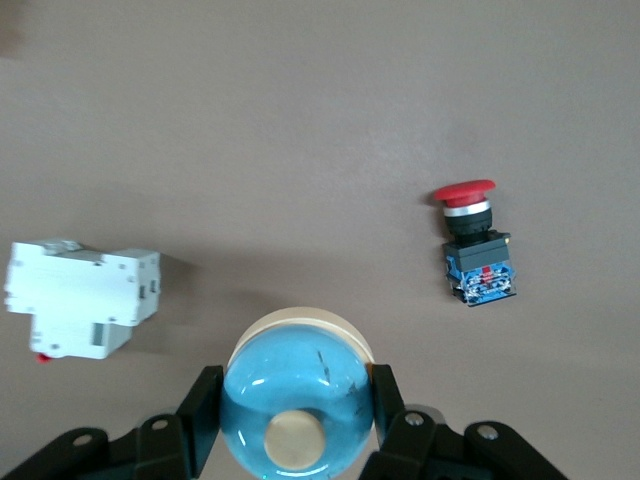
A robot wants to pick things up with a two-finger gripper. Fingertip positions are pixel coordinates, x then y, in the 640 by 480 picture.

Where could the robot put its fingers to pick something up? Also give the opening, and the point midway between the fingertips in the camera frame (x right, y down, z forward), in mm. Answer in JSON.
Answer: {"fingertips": [[84, 362], [104, 236]], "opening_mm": 88, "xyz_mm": [-154, 40, 259]}

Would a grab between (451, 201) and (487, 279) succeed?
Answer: No

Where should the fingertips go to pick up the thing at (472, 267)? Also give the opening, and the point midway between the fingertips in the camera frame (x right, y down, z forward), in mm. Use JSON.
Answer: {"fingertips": [[427, 251], [512, 231]], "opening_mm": 61, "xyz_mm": [102, 0, 266]}

